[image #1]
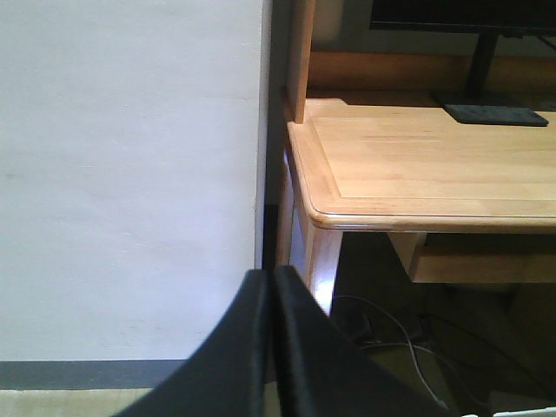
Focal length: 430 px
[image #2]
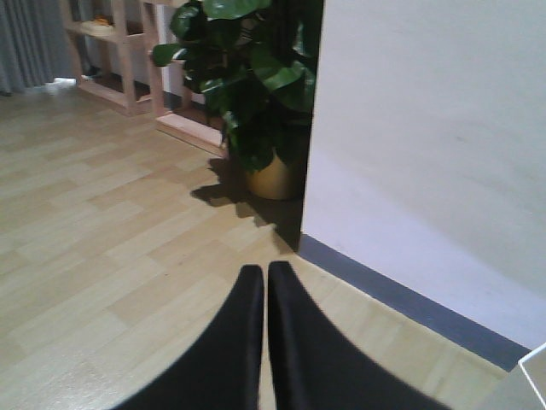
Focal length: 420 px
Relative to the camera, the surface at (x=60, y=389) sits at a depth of one hundred seven centimetres.
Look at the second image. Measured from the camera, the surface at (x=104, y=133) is two hundred forty-nine centimetres away.
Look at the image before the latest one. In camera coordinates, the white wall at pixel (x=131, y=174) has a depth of seventy-nine centimetres.
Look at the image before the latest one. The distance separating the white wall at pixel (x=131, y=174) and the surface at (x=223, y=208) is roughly eighteen centimetres.
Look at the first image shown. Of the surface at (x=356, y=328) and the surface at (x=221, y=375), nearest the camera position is the surface at (x=221, y=375).
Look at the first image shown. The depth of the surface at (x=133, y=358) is one hundred four centimetres.
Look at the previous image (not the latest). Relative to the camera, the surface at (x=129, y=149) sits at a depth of seventy-seven centimetres.
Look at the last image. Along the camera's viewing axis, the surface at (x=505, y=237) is one hundred six centimetres out.
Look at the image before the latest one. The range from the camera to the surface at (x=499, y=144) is seventy-two centimetres.
